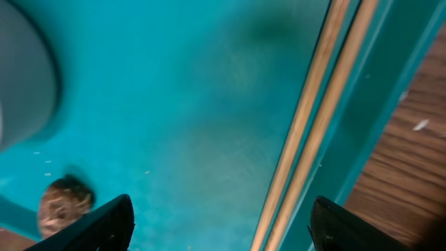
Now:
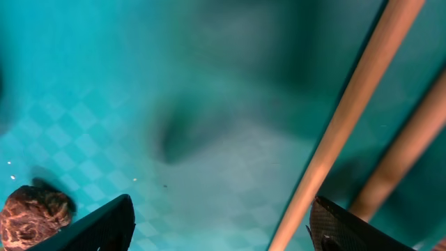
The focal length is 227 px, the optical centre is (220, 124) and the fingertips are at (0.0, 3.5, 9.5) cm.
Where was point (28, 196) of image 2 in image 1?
[62, 186]
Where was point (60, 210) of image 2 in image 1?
[85, 199]
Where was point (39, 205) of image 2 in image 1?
[71, 193]
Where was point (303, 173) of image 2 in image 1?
[276, 166]
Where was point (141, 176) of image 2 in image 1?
[152, 169]
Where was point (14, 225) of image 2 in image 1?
[52, 207]
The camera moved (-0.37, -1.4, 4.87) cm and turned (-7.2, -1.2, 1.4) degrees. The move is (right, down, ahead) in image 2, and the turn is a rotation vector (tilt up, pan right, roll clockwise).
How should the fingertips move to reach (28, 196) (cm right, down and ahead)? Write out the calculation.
Match in image 1: (62, 186)
Lens distortion: small
With the camera's turn undone = (62, 186) rotated by (7.2, 1.2, -1.4) degrees = (74, 159)
Shift in x = 74 − 28 = 46 px
Pixels from centre = 74 − 220 = -146 px
Depth = (focal length × move right − pixels from centre × move ahead) / shift = (227 × (-0.37) − (-146) × 4.87) / 46 = (-83.99 − (-711.02)) / 46 = 627.03 / 46 = 13.6 cm
Right of the camera ≈ -11.7 cm
Down from the camera ≈ 4.4 cm
From the fingertips = (right, down, depth) − fingertips = (-11.7, 4.4, 13.6) − (0.0, 3.5, 9.5) = (-11.7, 0.9, 4.1) cm
Between the fingers? no
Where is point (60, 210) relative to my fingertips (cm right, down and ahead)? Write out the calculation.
Match in image 1: (85, 199)
Lens distortion: small
With the camera's turn undone = (85, 199) rotated by (7.2, 1.2, -1.4) degrees = (97, 171)
Shift in y = 171 − 210 = -39 px
Pixels from centre = 171 − 124 = 47 px
Depth = (focal length × move down − pixels from centre × move ahead) / shift = (227 × (-1.4) − 47 × 4.87) / (-39) = (-317.8 − 228.89) / (-39) = -546.69 / (-39) = 14.0 cm
Right of the camera ≈ -10.0 cm
Down from the camera ≈ 5.4 cm
From the fingertips = (right, down, depth) − fingertips = (-10.0, 5.4, 14.0) − (0.0, 3.5, 9.5) = (-10.0, 1.9, 4.5) cm
Between the fingers? no
